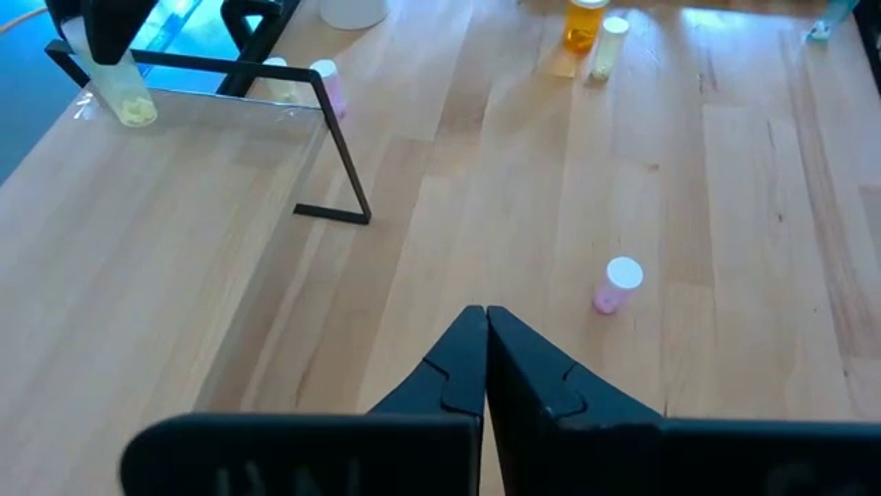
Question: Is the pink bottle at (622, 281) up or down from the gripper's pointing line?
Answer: down

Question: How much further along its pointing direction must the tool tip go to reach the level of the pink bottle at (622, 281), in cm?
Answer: 21 cm

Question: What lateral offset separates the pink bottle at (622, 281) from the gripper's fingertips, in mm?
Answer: 121 mm to the right

